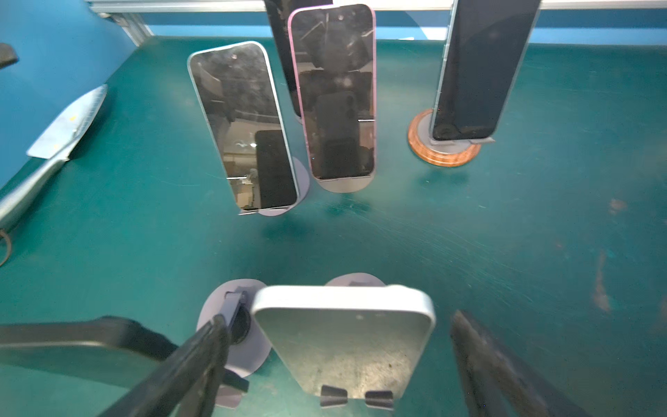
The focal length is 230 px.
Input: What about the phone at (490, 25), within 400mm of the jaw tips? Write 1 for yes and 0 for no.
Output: 1
